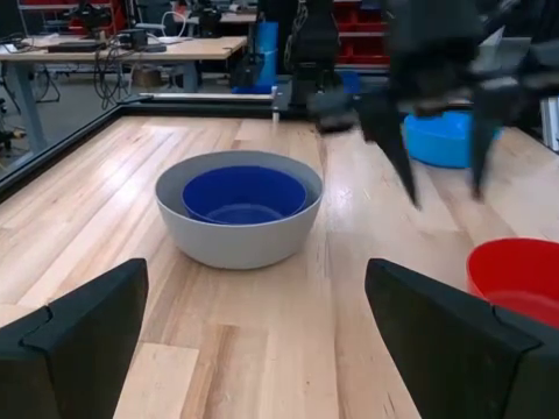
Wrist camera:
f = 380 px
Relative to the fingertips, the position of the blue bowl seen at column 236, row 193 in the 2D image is higher.
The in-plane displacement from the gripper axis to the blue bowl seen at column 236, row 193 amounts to 0.1 centimeters to the right and 6.2 centimeters down.
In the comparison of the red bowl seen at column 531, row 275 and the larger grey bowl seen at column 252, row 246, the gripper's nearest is the larger grey bowl.
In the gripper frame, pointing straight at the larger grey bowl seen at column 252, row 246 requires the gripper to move down.
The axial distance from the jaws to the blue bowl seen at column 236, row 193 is 28.5 centimeters.
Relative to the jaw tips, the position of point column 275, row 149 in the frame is higher.
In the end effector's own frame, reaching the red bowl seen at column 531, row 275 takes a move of 22.8 centimeters to the right, 9.0 centimeters down and 16.1 centimeters forward.
